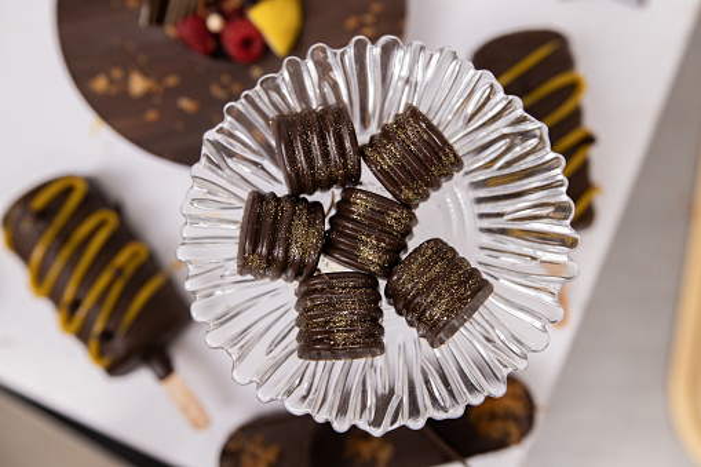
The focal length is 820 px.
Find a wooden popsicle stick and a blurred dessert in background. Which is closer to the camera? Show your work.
Wooden popsicle stick: at (185, 400), depth ≈ 38.5 cm
Blurred dessert in background: at (548, 101), depth ≈ 34.9 cm
Depths: 34.9 < 38.5
Closer to the camera: blurred dessert in background
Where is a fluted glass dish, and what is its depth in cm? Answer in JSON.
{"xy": [459, 212], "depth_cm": 30.8}
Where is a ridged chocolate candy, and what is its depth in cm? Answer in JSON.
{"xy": [437, 291], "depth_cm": 27.7}
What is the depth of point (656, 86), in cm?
39.1
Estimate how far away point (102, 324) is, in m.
0.37
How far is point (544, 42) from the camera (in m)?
0.35
